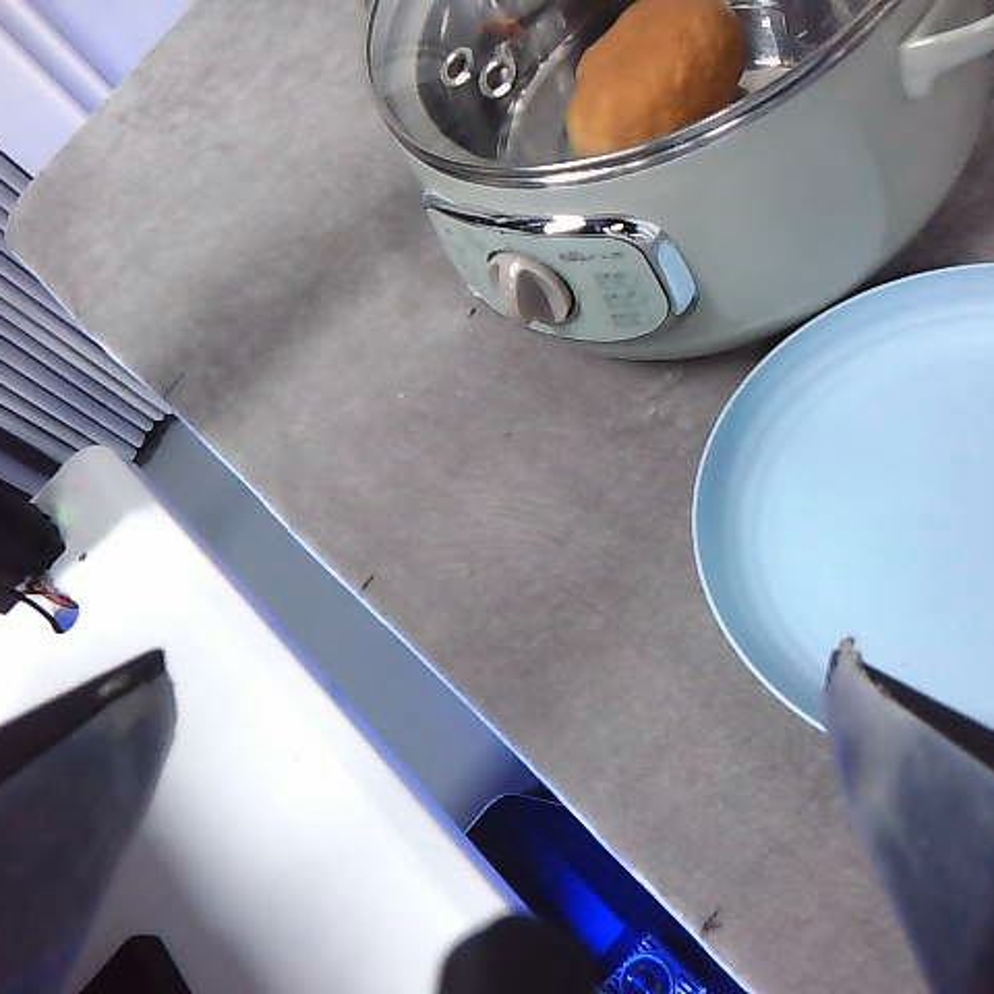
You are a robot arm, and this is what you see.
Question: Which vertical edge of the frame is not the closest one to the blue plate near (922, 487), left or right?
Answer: Left.

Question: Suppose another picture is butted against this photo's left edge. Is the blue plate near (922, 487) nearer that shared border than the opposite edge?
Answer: No.

